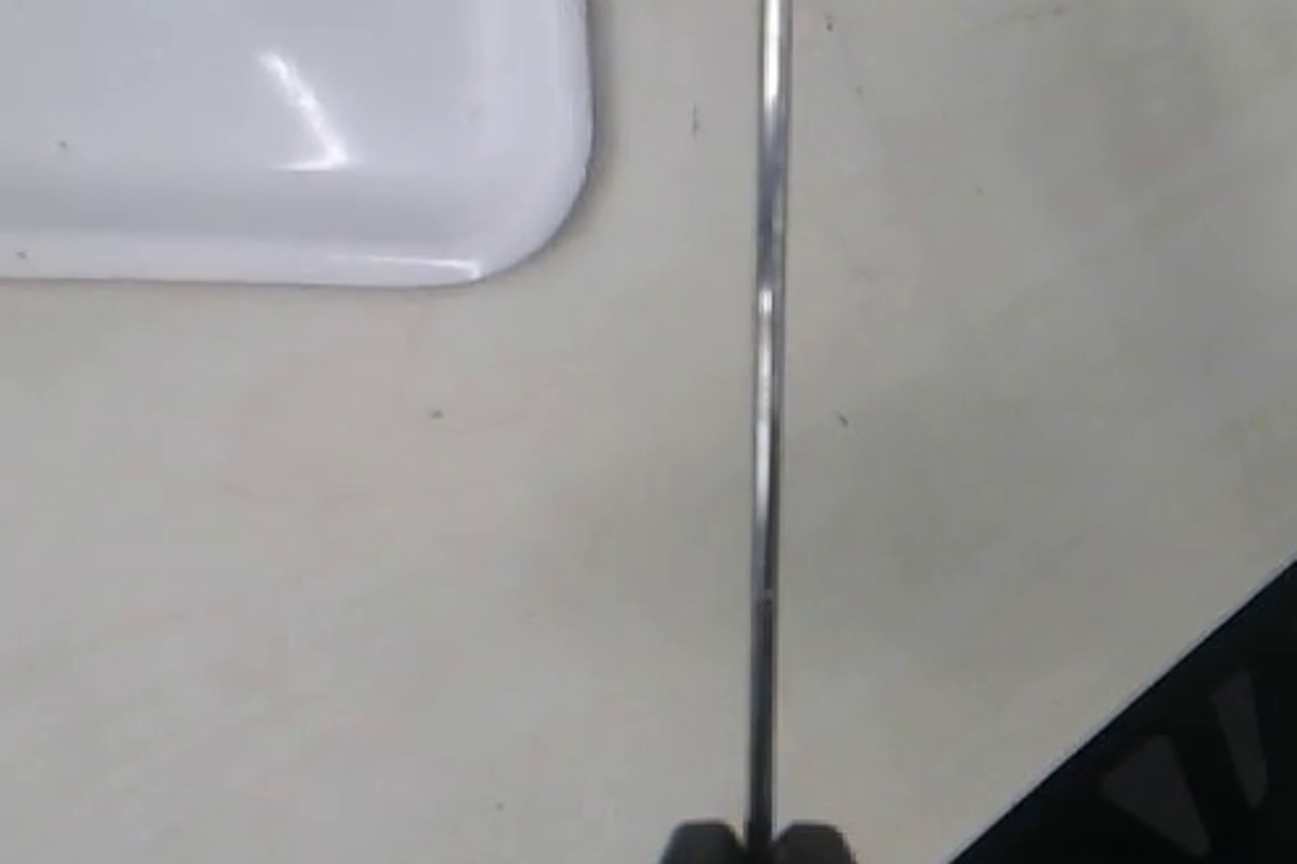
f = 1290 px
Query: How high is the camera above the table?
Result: about 0.224 meters
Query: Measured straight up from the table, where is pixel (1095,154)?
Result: about 0.000 meters
